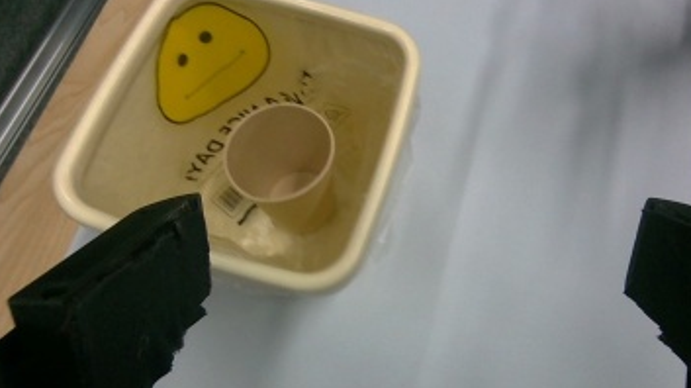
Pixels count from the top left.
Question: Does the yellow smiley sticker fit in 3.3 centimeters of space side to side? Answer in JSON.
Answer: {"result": false}

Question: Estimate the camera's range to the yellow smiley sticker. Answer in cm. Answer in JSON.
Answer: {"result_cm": 28.0}

